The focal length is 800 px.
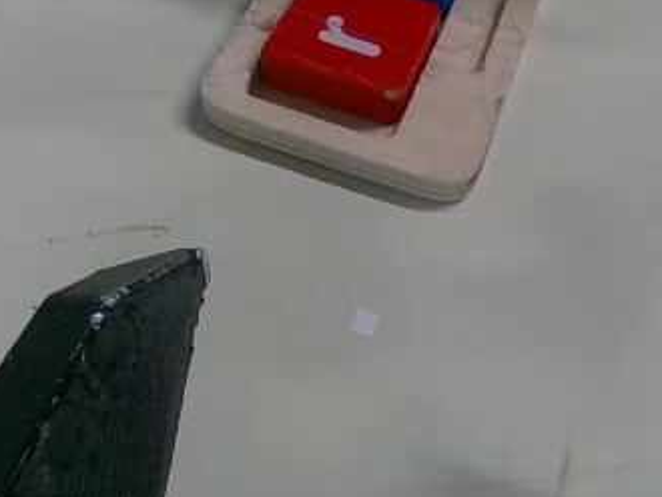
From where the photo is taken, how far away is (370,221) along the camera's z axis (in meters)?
0.16

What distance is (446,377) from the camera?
14.1cm

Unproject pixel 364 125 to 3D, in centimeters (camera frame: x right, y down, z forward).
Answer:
(0.7, -2.6, 16.4)

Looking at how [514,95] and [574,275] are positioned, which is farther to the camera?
[514,95]

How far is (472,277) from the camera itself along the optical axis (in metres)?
0.15

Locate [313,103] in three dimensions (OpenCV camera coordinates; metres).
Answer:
(-0.003, -0.031, 0.166)

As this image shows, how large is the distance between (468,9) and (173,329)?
0.396 ft

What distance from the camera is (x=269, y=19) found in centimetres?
17.5

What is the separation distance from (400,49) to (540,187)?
0.138 feet

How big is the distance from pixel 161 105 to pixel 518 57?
0.262 feet

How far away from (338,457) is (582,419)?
0.04 m

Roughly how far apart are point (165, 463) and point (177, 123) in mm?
92

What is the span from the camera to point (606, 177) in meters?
0.17

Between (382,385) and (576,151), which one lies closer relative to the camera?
(382,385)

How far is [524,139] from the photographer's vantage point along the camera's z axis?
0.17 metres

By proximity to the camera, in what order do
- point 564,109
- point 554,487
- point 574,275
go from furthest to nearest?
1. point 564,109
2. point 574,275
3. point 554,487

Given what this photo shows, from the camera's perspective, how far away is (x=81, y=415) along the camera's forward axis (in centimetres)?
7.0

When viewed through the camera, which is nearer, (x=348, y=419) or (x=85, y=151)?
(x=348, y=419)

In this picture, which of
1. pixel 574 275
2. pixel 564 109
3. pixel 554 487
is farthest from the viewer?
pixel 564 109

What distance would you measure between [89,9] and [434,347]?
0.11 m

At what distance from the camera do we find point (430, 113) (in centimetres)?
16.5

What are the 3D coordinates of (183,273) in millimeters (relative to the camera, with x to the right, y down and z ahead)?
(-18, 3, 100)

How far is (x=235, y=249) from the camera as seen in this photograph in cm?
15.2
